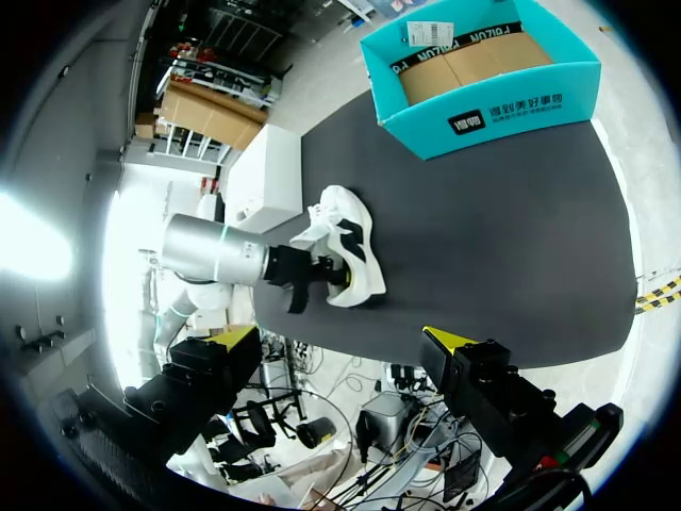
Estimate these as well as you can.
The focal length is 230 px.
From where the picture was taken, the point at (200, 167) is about 171.2 inches away.
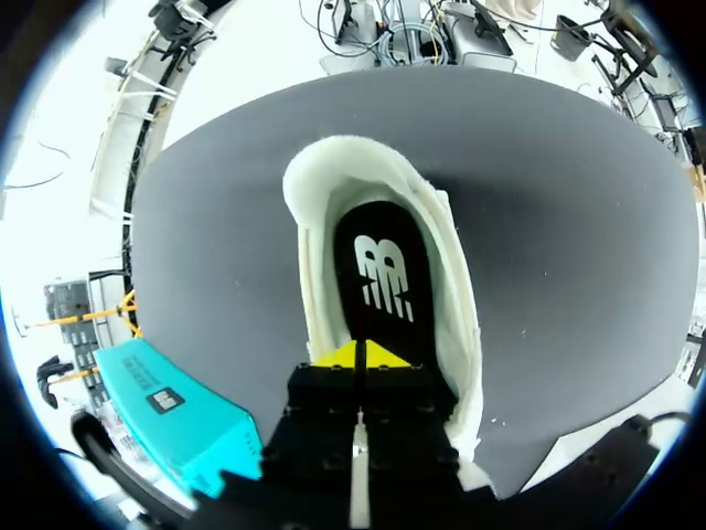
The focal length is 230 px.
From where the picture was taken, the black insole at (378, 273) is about 5.4 inches away.
